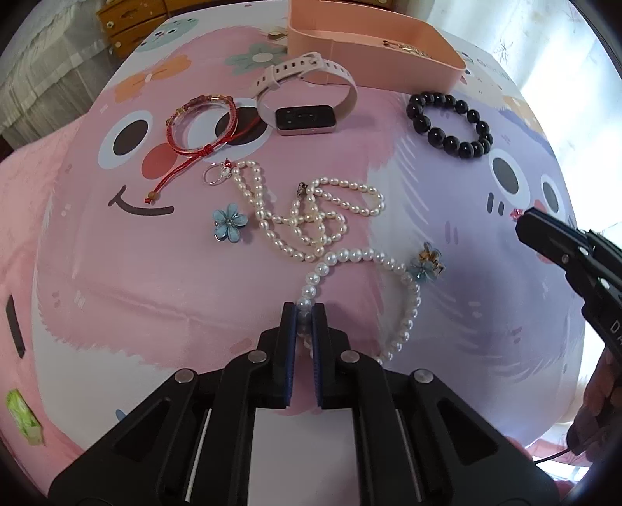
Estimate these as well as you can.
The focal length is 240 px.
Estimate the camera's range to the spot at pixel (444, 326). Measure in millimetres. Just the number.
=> 130
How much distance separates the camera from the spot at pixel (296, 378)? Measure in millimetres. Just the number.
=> 121
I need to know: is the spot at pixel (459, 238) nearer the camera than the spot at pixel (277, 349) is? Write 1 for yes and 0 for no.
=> 0
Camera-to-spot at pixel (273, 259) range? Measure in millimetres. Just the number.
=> 137
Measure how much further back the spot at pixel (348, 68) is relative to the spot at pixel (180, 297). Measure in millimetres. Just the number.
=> 30
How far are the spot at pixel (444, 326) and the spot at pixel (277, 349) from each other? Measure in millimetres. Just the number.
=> 113
